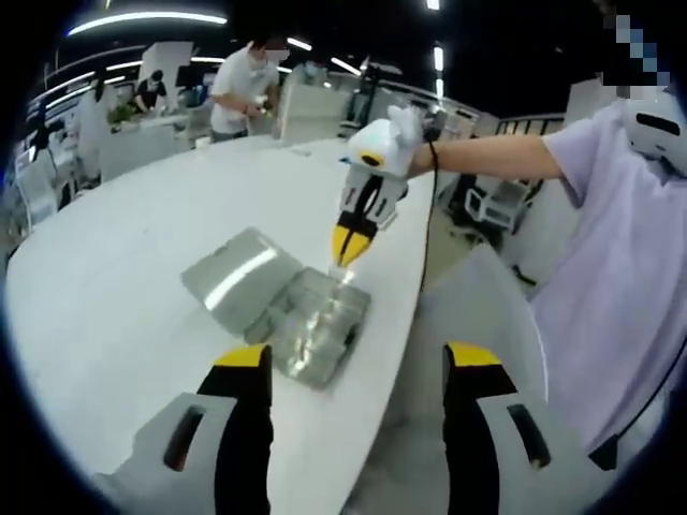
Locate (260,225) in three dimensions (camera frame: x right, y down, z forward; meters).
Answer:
(-0.215, -0.055, 0.498)

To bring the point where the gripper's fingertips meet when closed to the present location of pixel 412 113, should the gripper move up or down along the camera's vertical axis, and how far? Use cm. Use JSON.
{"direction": "up", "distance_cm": 20.0}

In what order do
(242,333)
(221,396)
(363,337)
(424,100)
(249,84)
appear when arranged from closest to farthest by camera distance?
(221,396), (242,333), (363,337), (249,84), (424,100)

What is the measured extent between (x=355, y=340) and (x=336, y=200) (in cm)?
47.7

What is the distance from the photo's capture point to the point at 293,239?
19.22 inches

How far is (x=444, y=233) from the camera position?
2404mm

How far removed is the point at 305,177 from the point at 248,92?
895 mm

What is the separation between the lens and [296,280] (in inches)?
13.12

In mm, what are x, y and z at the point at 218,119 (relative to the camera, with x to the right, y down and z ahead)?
(-856, -826, 1093)

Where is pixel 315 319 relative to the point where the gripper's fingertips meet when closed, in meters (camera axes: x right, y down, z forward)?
(-0.047, 0.041, 0.163)

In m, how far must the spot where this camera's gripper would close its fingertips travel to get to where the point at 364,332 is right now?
0.231

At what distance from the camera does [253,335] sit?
0.253m

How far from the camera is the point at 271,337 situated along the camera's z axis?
0.918ft

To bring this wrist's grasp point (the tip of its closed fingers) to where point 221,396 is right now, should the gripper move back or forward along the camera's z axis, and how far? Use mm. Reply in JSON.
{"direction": "back", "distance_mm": 67}

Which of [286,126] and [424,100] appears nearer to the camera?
[286,126]

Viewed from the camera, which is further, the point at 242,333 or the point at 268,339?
the point at 268,339

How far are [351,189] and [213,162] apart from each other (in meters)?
0.819

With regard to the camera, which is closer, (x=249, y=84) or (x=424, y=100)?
(x=249, y=84)

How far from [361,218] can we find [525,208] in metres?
2.841

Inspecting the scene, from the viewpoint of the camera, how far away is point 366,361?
0.979 ft

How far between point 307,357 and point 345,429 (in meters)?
0.106

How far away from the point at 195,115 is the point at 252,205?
2.579 meters

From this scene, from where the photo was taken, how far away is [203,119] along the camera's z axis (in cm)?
205.7

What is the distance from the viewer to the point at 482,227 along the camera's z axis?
2389 mm

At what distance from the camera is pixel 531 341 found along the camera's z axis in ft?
0.620

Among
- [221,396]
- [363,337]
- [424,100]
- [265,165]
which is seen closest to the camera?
[221,396]

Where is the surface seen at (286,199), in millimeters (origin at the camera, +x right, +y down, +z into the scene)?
(-194, -147, 634)
